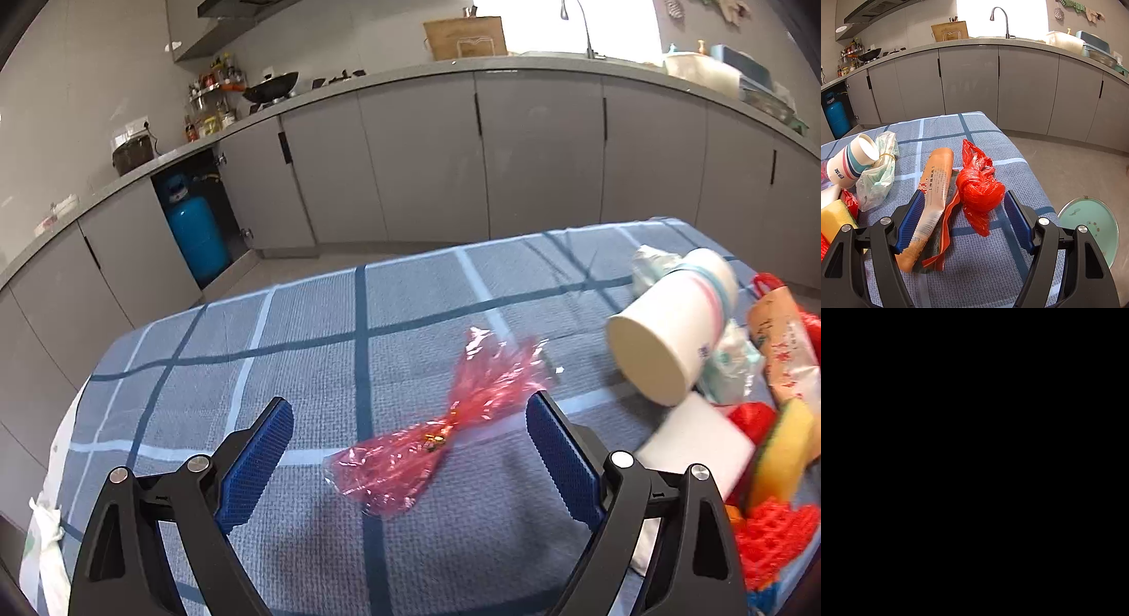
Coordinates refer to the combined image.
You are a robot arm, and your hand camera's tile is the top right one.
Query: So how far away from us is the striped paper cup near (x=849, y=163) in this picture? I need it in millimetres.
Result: 157 millimetres
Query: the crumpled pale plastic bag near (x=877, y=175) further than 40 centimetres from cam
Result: no
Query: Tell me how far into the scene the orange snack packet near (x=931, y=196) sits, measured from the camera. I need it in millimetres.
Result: 160 millimetres
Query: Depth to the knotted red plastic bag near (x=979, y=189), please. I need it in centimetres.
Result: 14.1 centimetres
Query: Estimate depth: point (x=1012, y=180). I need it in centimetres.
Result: 21.6 centimetres
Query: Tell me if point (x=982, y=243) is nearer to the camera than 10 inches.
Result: yes
